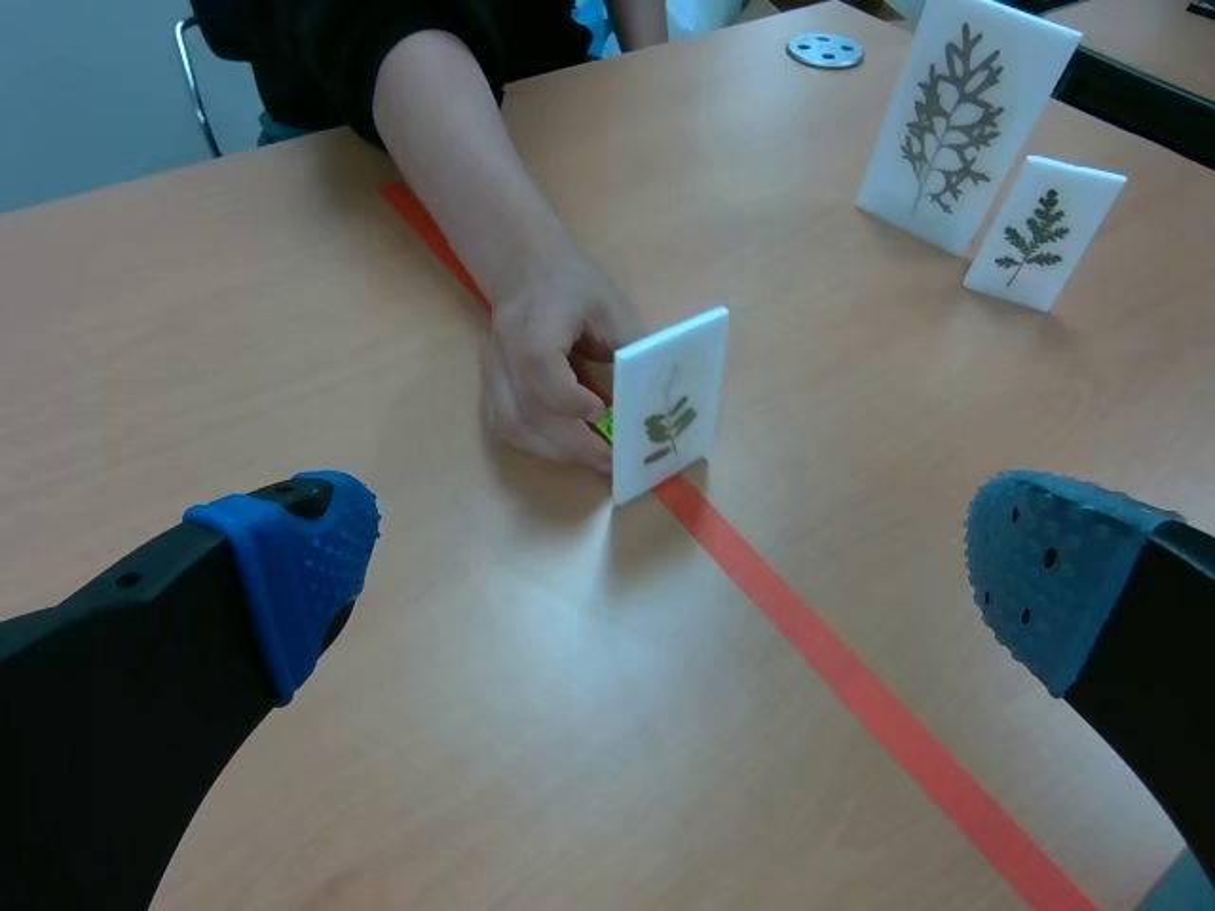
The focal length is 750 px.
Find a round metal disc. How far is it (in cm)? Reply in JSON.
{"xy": [824, 52], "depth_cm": 73.1}
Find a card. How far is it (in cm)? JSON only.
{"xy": [669, 405], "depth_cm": 34.2}
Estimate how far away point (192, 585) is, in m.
0.08
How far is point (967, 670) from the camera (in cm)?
32.7
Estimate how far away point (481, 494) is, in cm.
37.6
